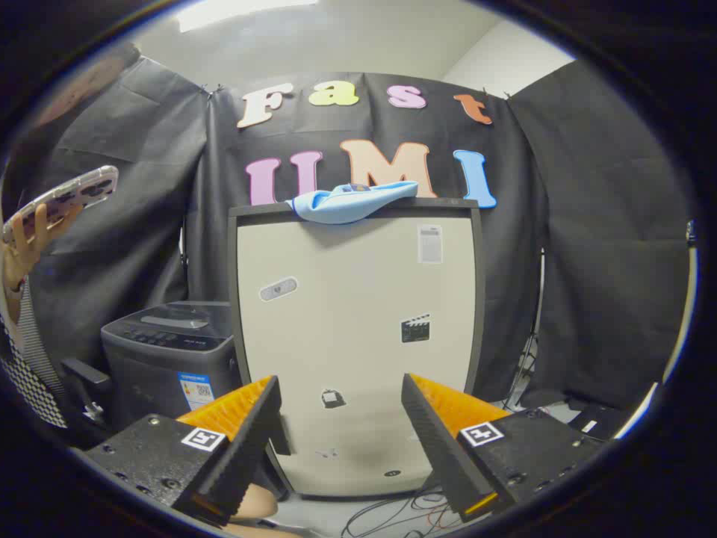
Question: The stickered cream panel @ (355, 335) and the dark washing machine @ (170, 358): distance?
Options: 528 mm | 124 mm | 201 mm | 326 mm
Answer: 326 mm

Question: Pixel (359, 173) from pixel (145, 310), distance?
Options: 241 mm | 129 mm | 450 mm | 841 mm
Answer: 841 mm

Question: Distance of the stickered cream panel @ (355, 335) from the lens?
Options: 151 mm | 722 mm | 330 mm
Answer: 330 mm

